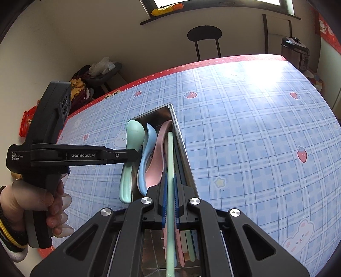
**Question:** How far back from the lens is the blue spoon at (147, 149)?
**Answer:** About 21.8 centimeters

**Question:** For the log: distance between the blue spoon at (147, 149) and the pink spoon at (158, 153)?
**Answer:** About 2.2 centimeters

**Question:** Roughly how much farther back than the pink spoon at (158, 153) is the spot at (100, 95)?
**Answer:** About 73.6 centimeters

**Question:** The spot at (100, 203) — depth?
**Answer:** About 22.8 centimeters

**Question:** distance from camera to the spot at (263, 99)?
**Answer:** About 22.1 centimeters

